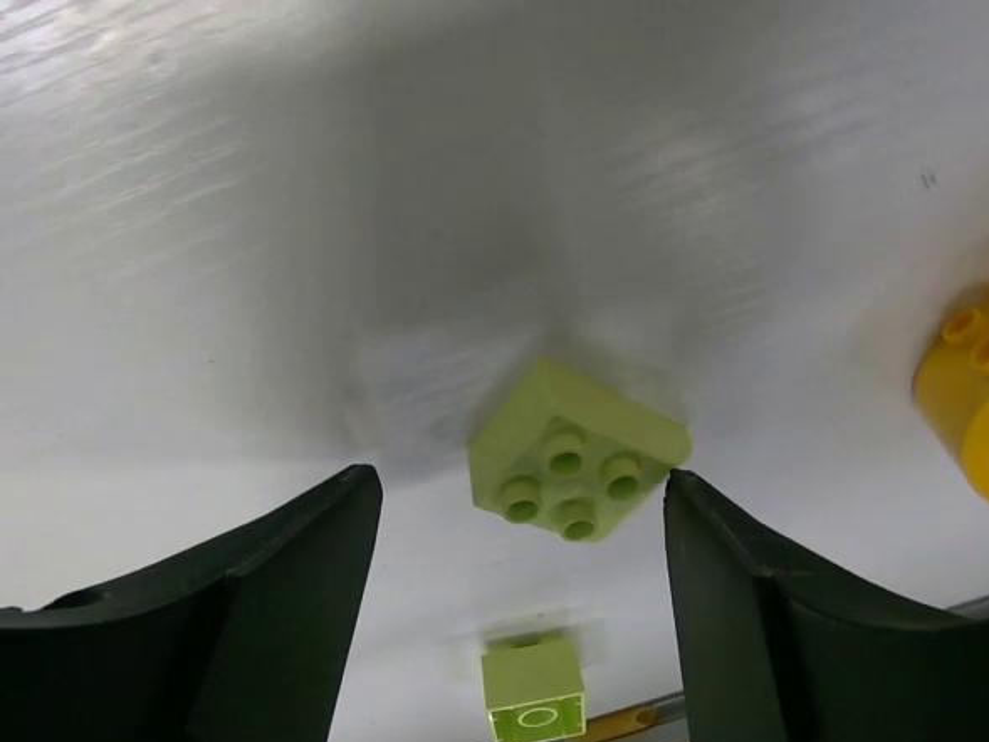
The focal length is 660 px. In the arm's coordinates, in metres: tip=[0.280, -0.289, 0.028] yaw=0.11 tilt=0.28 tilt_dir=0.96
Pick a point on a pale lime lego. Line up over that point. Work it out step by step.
Pale lime lego: at (573, 457)
Where the gripper would land: (510, 482)
Error right in the picture ≈ 0.013 m
Error up in the picture ≈ 0.010 m
Picture right, in the arm's axes = (cos(yaw), sin(yaw)) = (cos(0.11), sin(0.11)) = (0.994, 0.110)
Picture up, in the arm's axes = (-sin(yaw), cos(yaw)) = (-0.110, 0.994)
Move = error right · picture right + error up · picture up = 0.013 · (0.994, 0.110) + 0.010 · (-0.110, 0.994) = (0.012, 0.011) m
Goal = tip + move = (0.280, -0.289) + (0.012, 0.011) = (0.292, -0.278) m
Distance to move = √(0.012² + 0.011²) = 0.016 m
Lined up before the move (within 0.02 m)? 0.016 < 0.02, so yes
